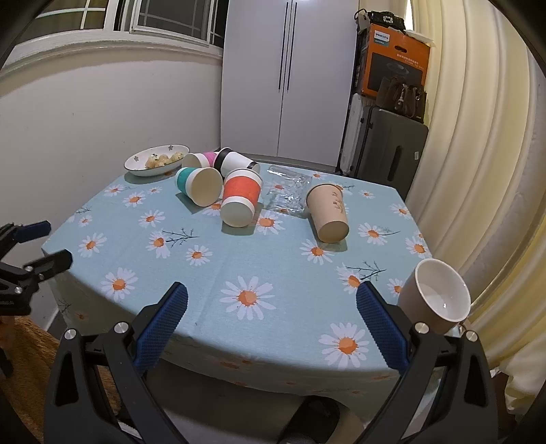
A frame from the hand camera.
What is the distance between the camera and point (202, 299)? Use a full sentence.
Answer:
The range from the camera to point (202, 299) is 9.3 inches.
How much farther from the camera is point (249, 49) than point (117, 246)? Use a full sentence.
Answer:
Point (249, 49) is farther from the camera than point (117, 246) by 34.1 inches.
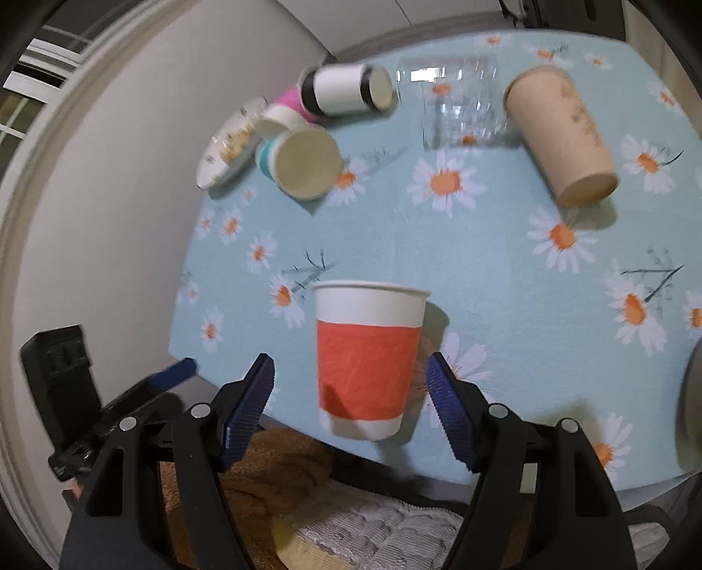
What is the distance between the camera and point (316, 242)? Use a full sentence.
Answer:
The range from the camera to point (316, 242) is 10.3 inches.
How much farther from the camera is point (506, 151) than point (524, 482)? Use a full sentence.
Answer:
Point (506, 151) is farther from the camera than point (524, 482) by 2.3 inches.
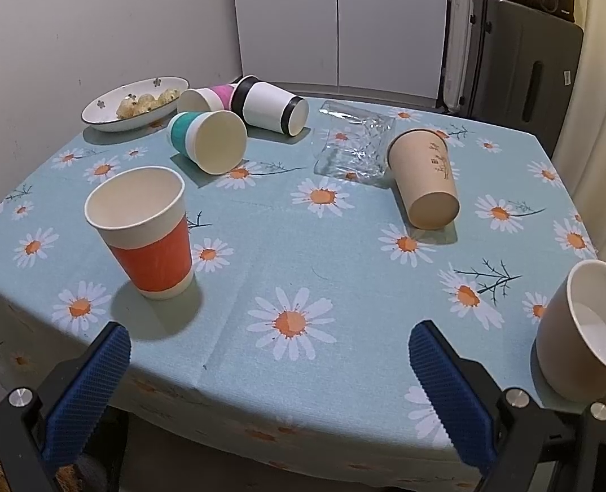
What is the distance between the camera and point (524, 135)? Use a full sentence.
Answer:
The range from the camera to point (524, 135) is 19.0 inches.
How much farther from the camera is point (382, 23) than point (534, 323)? Use a full sentence.
Answer:
Point (382, 23) is farther from the camera than point (534, 323) by 41.4 inches.
